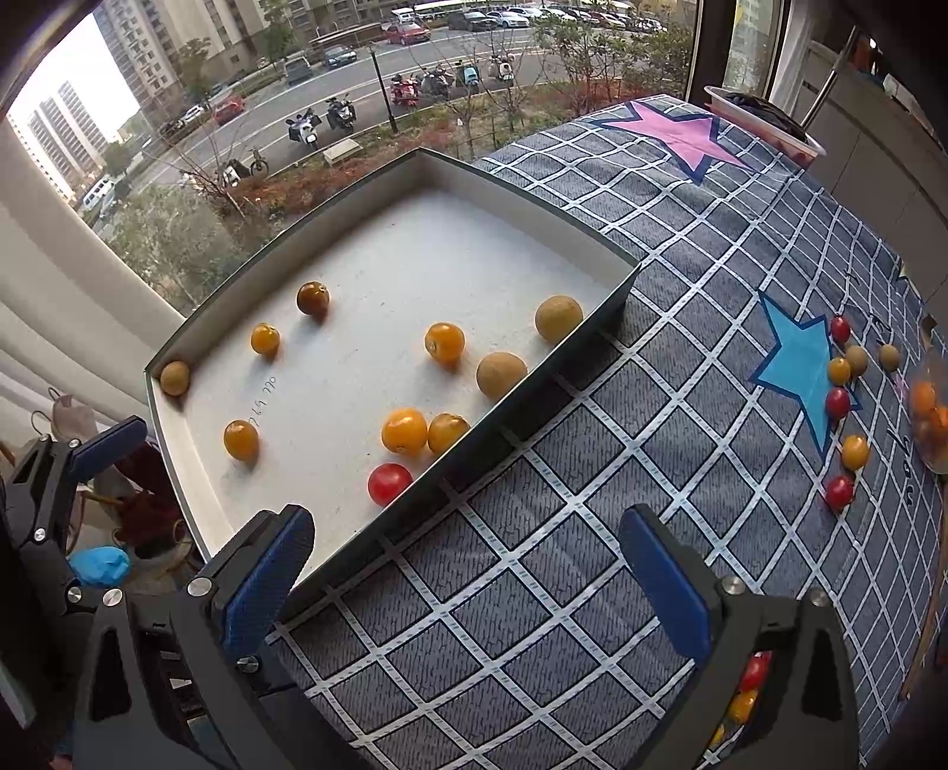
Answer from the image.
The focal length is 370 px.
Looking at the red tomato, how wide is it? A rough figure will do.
2 centimeters
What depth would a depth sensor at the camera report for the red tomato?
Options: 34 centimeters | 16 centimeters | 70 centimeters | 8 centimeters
16 centimeters
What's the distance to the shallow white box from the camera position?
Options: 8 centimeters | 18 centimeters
18 centimeters
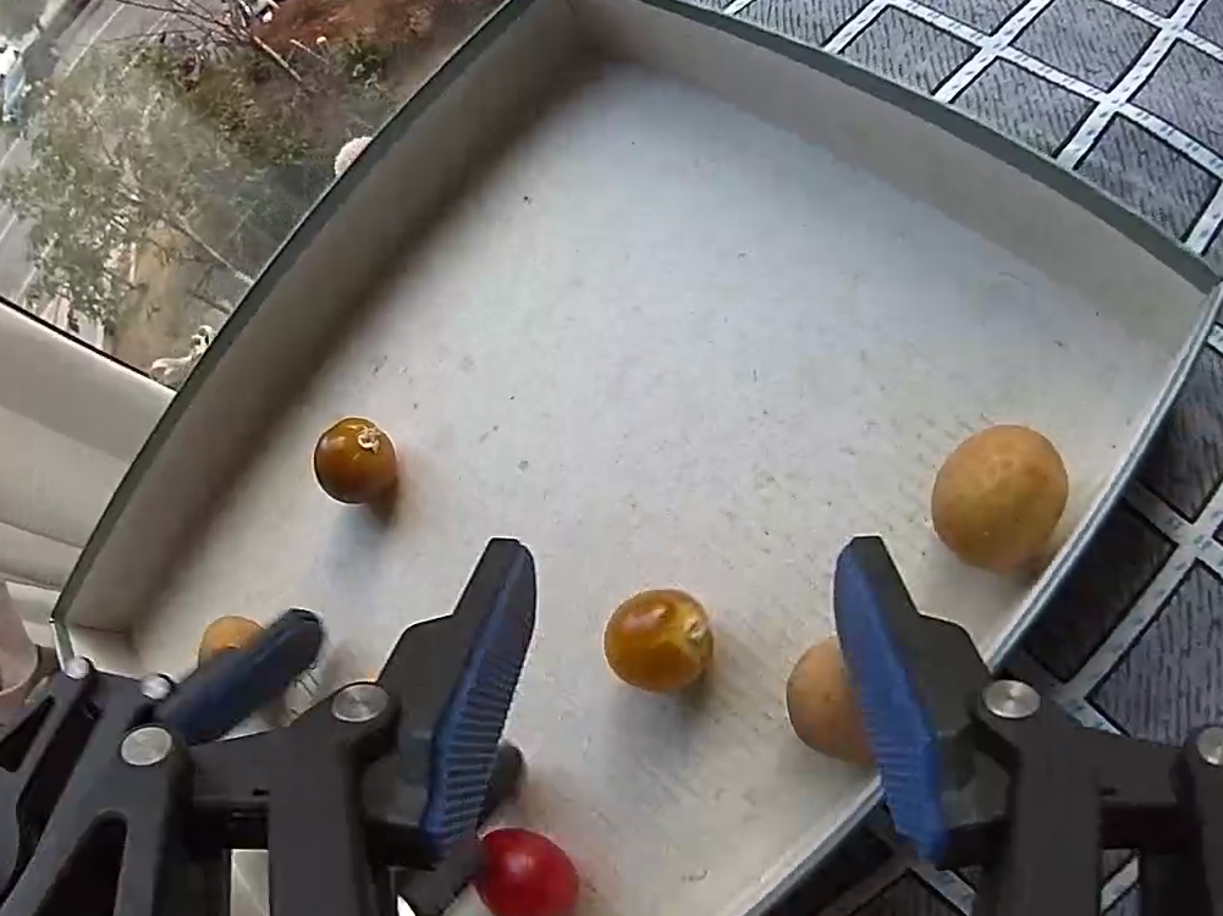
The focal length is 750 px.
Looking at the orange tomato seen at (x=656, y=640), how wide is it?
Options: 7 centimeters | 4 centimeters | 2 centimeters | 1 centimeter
2 centimeters
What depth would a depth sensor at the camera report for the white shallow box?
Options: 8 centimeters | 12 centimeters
12 centimeters
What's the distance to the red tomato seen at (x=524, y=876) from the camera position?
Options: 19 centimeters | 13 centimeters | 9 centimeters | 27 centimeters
13 centimeters
